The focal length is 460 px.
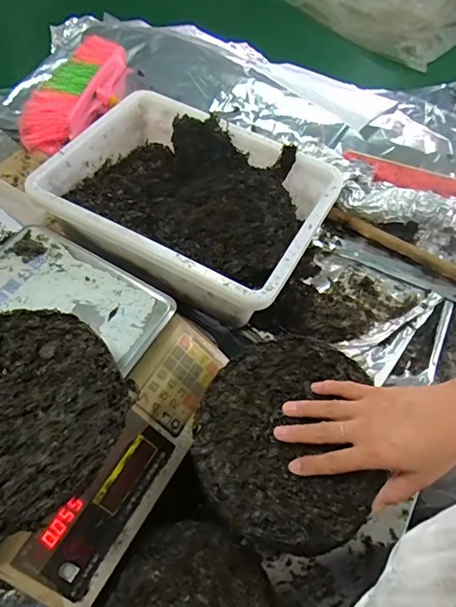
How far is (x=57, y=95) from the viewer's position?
83.8cm

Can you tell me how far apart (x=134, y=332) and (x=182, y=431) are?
0.437ft

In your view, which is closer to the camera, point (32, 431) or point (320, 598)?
point (32, 431)

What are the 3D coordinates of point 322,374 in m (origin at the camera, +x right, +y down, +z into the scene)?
(0.099, 0.075, 0.491)

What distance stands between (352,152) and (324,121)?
118mm

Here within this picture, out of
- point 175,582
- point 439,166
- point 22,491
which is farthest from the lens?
point 439,166

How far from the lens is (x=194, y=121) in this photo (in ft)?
2.342

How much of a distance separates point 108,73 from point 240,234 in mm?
496

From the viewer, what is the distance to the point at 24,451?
40.0cm

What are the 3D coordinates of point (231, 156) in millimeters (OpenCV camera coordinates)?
(6, -229, 722)

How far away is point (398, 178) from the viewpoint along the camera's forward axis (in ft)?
2.669

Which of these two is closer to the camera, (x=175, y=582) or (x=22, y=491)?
(x=22, y=491)

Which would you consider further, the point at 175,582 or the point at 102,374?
the point at 175,582

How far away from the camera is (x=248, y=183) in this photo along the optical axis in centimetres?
69.6

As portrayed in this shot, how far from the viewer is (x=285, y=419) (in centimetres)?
47.7

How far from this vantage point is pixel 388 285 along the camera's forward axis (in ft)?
2.350

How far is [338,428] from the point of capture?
0.425 metres

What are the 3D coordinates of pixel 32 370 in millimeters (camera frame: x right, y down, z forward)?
(-184, 63, 437)

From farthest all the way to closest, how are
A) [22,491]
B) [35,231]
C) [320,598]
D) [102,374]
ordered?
1. [320,598]
2. [35,231]
3. [102,374]
4. [22,491]

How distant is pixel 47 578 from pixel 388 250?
64.2 cm

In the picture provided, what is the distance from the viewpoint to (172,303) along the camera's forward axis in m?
0.560

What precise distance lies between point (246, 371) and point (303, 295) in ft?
0.709

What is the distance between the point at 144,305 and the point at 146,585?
309mm
